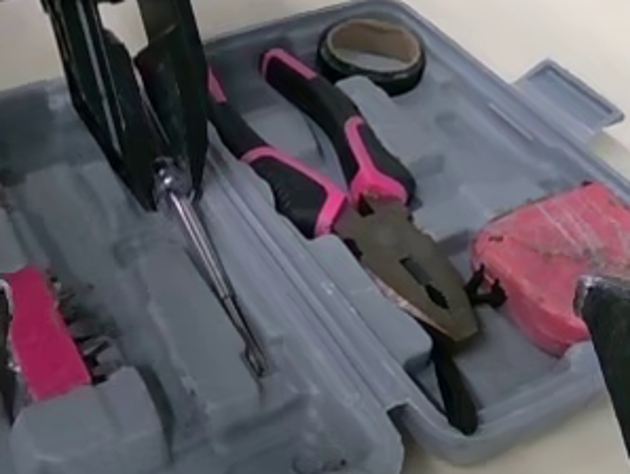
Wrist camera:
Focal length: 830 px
> Report the depth value at the point at (x=354, y=453).
216mm.
> Check which of the point at (x=506, y=157) and the reddish tape measure at (x=576, y=259) is farther from the camera.
The point at (x=506, y=157).
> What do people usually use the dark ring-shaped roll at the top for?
Sticking or wrapping things
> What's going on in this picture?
A dark gripper reaches into an open grey plastic tool case holding pink-and-black pliers, a reddish tape measure, a black roll of tape and other small tools, on a pale surface.
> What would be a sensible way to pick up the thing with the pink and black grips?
By its padded handles
> Find the distance between the point at (x=377, y=375) and the tape roll at (x=375, y=51).
171mm.
> The tape roll at (x=375, y=51) or the pliers at (x=354, y=183): which one is farther away from the camera?
The tape roll.
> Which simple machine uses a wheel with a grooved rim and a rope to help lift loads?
A pulley
